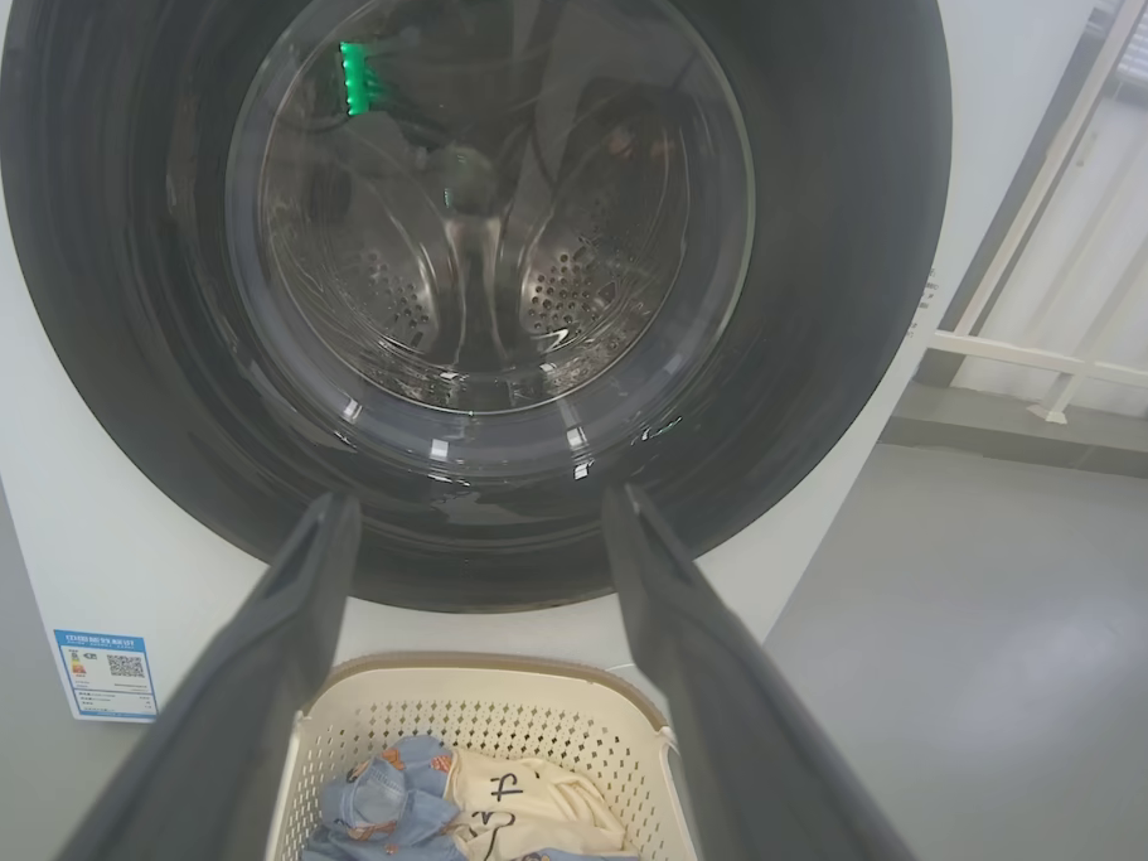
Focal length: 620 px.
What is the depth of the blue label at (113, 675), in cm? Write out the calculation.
Real span ~ 7.2 cm
Opposite edges: (63, 675), (151, 675)
Apparent span = 151 - 63 = 88 px
Depth = focal length * real span / apparent span = 620 * 7.2 / 88 = 50.7 cm
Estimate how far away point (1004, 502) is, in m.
1.209
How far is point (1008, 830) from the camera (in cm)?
60.0
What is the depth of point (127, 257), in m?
0.311
